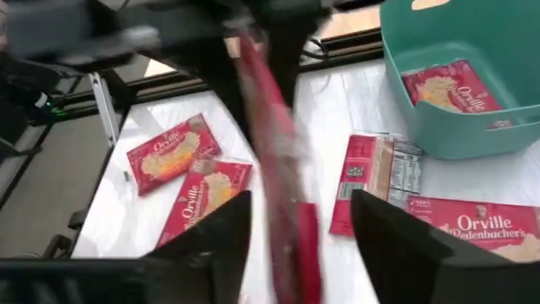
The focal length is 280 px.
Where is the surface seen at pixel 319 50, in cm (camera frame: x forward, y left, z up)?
(55.7, -9.7, 20.1)

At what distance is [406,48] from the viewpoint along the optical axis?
1.633 feet

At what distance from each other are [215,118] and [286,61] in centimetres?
43.2

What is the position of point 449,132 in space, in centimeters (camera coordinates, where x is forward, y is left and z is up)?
(32.5, -21.0, 2.3)

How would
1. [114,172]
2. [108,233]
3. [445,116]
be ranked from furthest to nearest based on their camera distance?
[114,172], [108,233], [445,116]

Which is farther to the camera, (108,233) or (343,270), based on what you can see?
(108,233)

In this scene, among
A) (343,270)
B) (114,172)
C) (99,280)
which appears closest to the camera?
(99,280)

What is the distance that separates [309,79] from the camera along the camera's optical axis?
0.545 metres

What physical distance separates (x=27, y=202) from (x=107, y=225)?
5.950 feet

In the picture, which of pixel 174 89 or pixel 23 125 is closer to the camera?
pixel 174 89

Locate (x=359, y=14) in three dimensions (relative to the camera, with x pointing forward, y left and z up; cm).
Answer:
(61.2, -19.7, 30.2)

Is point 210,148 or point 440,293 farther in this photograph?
point 210,148

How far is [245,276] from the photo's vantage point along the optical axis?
1.201ft

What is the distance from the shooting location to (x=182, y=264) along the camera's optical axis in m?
0.046

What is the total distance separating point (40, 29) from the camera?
10.3cm

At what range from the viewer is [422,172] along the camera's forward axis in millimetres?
384

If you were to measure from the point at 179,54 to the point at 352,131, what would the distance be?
37.7 centimetres

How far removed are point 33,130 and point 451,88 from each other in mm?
2688

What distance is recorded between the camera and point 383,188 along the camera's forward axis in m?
0.373

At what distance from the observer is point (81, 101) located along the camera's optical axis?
685 mm

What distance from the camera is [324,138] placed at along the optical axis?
458mm

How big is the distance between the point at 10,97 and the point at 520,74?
0.958 metres

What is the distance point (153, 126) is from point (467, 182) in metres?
0.549
